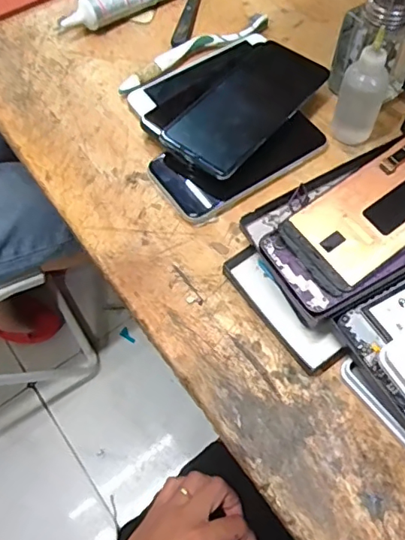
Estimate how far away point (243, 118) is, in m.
0.449
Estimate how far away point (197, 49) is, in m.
0.497
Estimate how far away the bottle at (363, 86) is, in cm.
42.9
